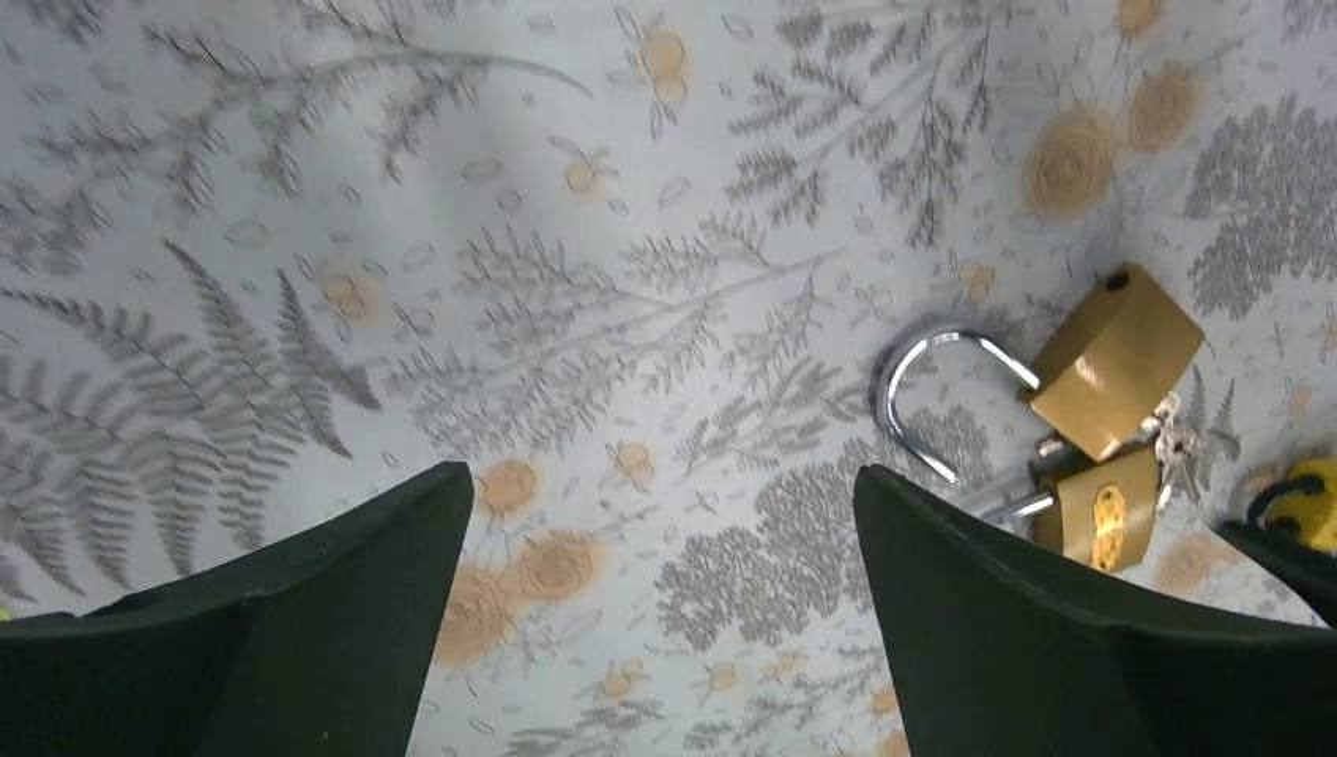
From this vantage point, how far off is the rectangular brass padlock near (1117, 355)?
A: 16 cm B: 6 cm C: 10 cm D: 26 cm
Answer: D
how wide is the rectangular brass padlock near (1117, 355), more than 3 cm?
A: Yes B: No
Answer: A
